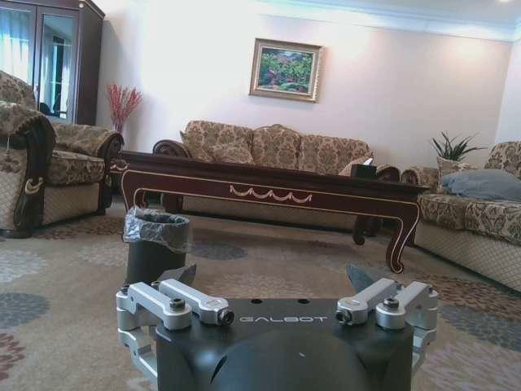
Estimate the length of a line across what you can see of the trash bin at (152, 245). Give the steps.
Physical size ≈ 22.0 cm
Edges: (129, 245), (190, 245)
Apparent size = 190 - 129 = 61 px
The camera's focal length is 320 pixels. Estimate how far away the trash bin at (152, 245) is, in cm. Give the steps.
Depth = focal length · physical size / apparent size = 320 · 22.0 / 61 = 115.4 cm
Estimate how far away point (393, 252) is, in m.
1.79
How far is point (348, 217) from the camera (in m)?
2.82
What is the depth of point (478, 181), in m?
2.16
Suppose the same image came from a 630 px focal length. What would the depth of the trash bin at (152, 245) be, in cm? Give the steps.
Depth = focal length · physical size / apparent size = 630 · 22.0 / 61 = 227.2 cm
